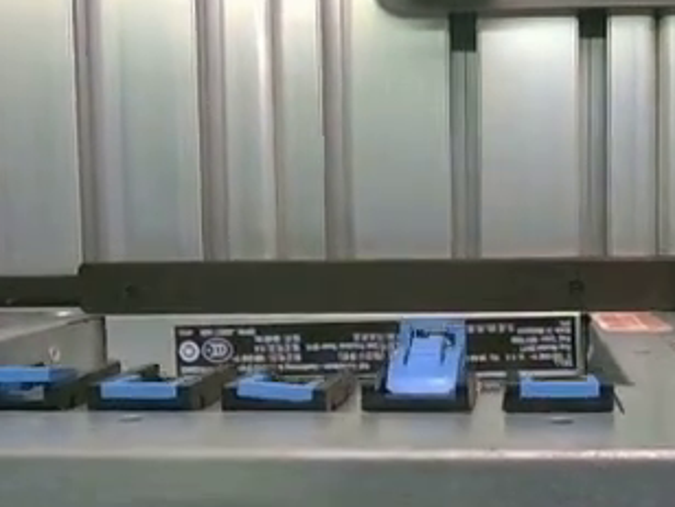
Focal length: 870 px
As the crow flies, the surface at (40, 266) to the surface at (268, 407) is 19.0 cm.
Looking at the surface at (268, 407) and the surface at (182, 306), the one further back is the surface at (182, 306).
The direct distance between the surface at (323, 339) and the surface at (332, 75) works out to 8.2 cm.
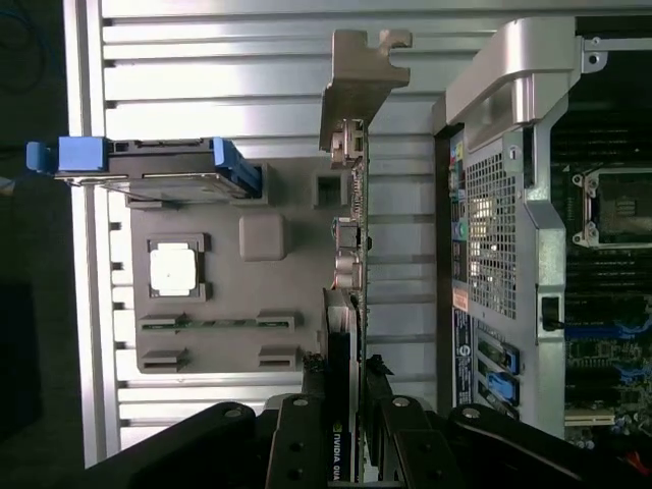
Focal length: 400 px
As the crow flies, the surface at (172, 88) to the surface at (262, 40) is 10.0 cm.
The direct distance between the surface at (122, 62) and the surface at (118, 136) works out to 7.3 cm.
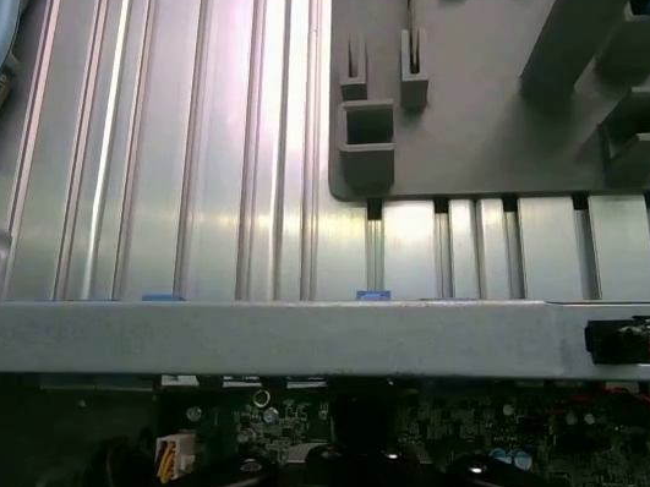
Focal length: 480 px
As the crow flies, the surface at (628, 38) to the surface at (424, 215) is 14.8 cm.
The direct distance between the surface at (179, 1) and the surface at (272, 136) works out to 13.4 cm.
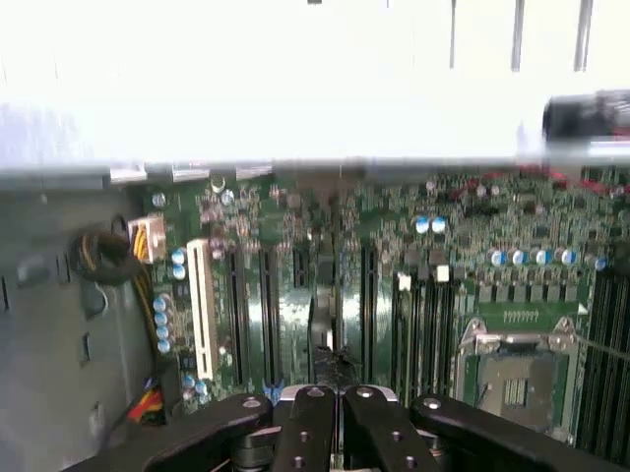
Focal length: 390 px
As the crow flies, the surface at (19, 170) to the surface at (283, 380) is 20.5 cm.
The direct distance between the surface at (356, 27) and the surface at (27, 130) works out to 20.4 cm.
